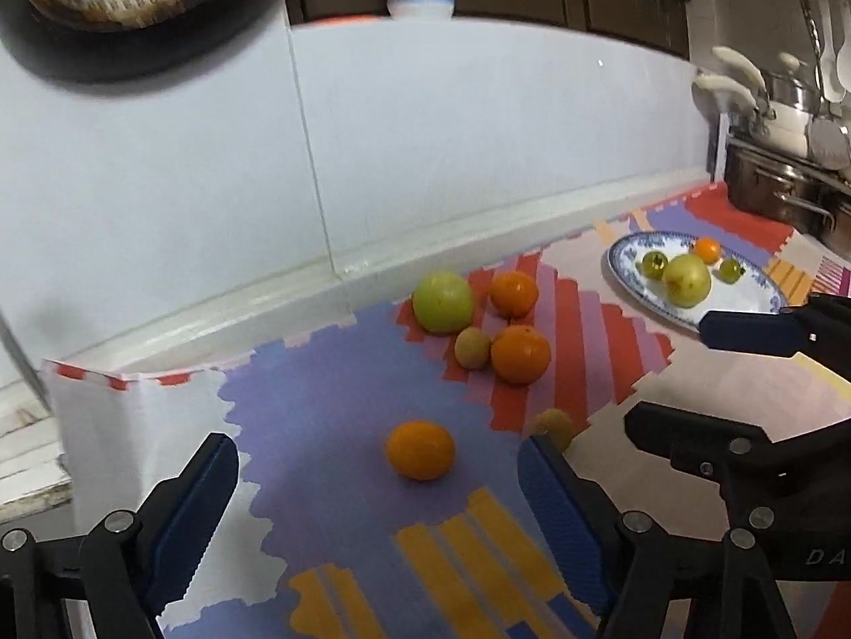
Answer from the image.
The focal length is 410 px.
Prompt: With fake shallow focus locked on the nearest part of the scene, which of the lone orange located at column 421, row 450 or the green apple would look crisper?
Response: the lone orange

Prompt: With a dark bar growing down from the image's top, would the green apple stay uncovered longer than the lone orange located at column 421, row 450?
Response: no

